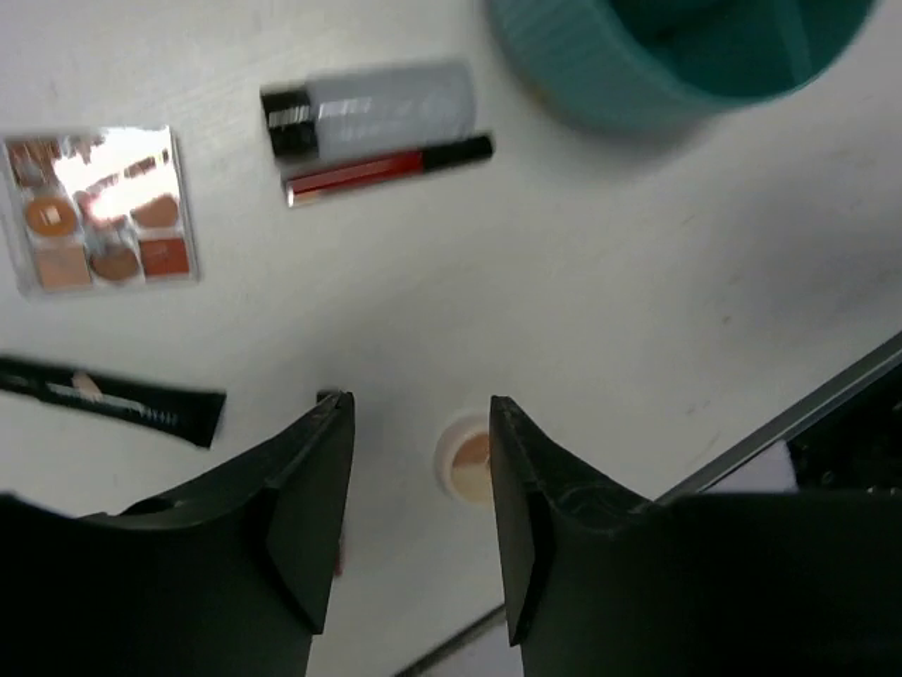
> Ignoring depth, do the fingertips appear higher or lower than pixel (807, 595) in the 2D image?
higher
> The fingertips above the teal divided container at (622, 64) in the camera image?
no
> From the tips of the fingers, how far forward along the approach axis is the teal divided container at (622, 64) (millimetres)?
127 millimetres
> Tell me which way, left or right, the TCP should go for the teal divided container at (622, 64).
right
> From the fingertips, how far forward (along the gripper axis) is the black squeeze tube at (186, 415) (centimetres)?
5.3 centimetres
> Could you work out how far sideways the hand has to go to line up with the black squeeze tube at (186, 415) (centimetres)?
11.2 centimetres left
